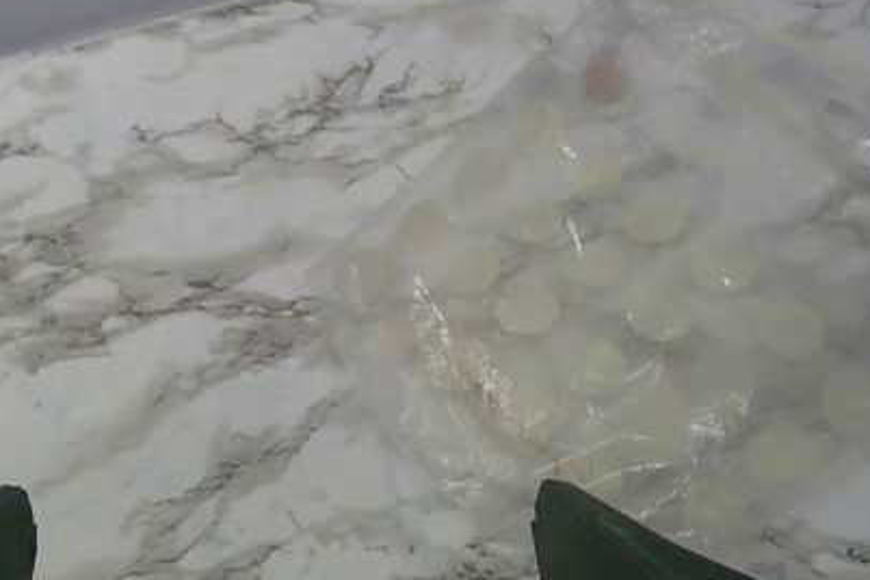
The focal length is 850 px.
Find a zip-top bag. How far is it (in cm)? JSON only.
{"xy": [678, 282], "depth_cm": 41.2}
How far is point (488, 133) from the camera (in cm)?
46.5
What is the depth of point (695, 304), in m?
0.407
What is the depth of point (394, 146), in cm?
47.4
